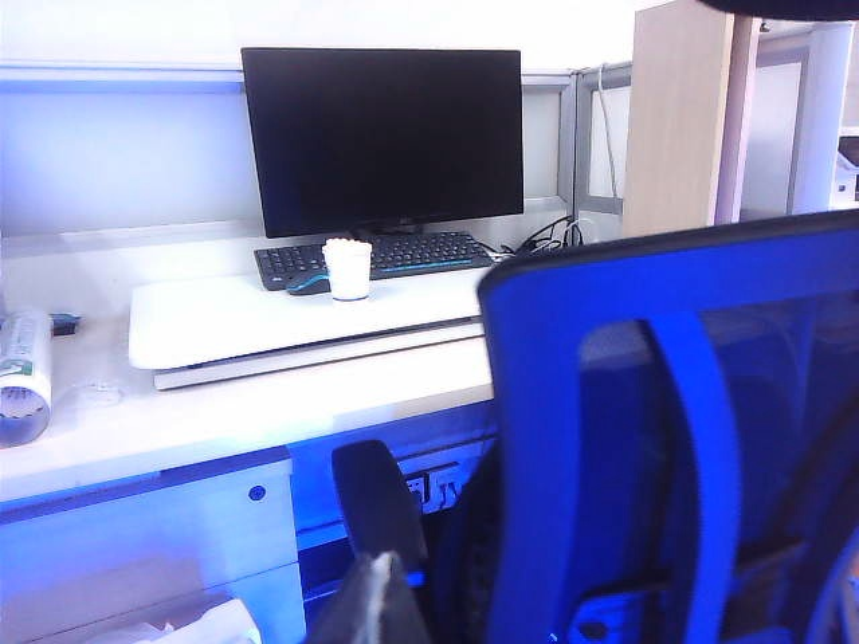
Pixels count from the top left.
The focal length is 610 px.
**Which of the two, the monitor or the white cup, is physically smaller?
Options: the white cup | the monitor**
the white cup

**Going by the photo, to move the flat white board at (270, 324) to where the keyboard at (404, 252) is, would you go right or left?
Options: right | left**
right

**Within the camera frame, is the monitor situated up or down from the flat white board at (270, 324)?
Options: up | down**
up

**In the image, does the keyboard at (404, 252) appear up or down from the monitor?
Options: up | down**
down

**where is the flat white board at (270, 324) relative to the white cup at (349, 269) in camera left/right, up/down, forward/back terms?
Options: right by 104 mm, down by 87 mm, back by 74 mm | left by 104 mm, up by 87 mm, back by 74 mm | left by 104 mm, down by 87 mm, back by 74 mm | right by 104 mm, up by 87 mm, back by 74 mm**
left by 104 mm, down by 87 mm, back by 74 mm

